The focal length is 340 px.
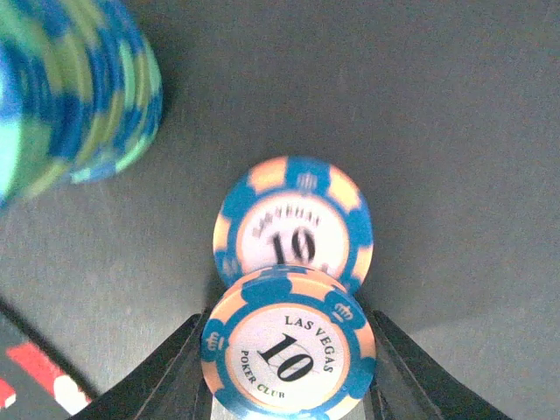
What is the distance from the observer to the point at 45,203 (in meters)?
0.09

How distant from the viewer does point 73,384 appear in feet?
0.34

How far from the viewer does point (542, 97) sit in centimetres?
7.9

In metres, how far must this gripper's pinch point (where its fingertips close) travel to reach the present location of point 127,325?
0.05

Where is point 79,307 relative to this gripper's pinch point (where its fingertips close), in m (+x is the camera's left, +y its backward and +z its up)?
(0.061, -0.004, 0.005)

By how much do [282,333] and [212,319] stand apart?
0.02 m

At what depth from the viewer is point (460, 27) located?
77mm

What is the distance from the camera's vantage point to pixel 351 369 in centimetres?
7.5

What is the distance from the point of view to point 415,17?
3.02 inches

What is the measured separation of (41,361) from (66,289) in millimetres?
25

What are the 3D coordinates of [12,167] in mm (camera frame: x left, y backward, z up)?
(35, -44, 6)

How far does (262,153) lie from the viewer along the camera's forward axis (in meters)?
0.09

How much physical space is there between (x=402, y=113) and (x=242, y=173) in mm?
42

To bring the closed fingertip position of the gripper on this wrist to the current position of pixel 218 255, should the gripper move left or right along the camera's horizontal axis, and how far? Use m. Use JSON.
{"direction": "left", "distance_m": 0.017}

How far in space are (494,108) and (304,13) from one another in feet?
0.16

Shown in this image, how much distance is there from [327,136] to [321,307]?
0.04 meters

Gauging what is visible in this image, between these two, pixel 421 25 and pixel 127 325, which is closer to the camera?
pixel 421 25

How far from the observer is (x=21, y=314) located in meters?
0.10

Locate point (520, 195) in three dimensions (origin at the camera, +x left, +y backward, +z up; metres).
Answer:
(-0.061, -0.085, 0.004)

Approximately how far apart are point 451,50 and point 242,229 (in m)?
0.06

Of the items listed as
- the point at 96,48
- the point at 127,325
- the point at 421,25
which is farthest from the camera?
the point at 127,325

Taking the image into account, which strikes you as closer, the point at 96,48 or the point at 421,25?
the point at 96,48

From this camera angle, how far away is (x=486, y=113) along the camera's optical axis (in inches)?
3.18

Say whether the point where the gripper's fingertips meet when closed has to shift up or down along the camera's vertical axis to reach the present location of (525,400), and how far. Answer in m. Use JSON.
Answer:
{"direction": "down", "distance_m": 0.022}

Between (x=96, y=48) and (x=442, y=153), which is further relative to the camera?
(x=442, y=153)

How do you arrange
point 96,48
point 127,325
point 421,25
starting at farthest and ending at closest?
point 127,325, point 421,25, point 96,48

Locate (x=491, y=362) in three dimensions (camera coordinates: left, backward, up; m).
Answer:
(-0.061, -0.097, -0.043)
